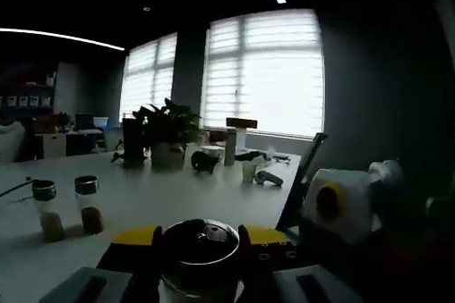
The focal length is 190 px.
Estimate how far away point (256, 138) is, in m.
2.333
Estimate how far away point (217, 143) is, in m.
1.995
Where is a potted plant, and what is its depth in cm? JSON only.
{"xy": [171, 125], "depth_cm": 96.6}
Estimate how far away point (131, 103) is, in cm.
380.9
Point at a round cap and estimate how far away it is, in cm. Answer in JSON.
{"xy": [87, 183], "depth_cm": 32.3}
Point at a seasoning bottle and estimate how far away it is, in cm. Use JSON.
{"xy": [44, 188], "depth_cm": 25.3}
